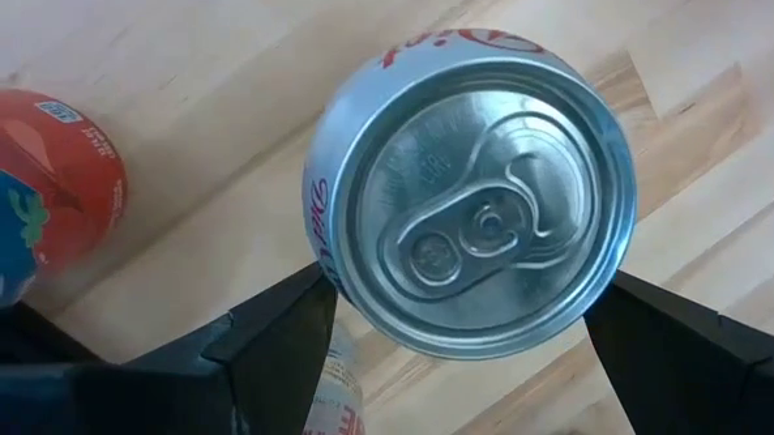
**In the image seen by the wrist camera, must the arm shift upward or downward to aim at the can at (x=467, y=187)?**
up

